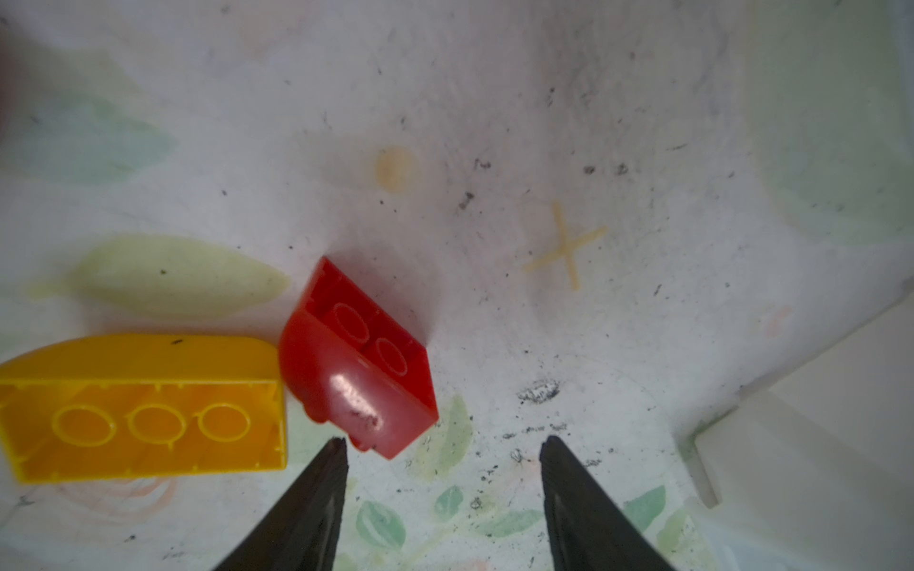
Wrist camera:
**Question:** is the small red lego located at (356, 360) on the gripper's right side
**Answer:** No

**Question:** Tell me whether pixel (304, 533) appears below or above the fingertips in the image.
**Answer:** Below

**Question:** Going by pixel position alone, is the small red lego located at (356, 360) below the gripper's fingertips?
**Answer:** No

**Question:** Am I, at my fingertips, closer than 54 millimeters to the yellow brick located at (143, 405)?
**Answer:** No

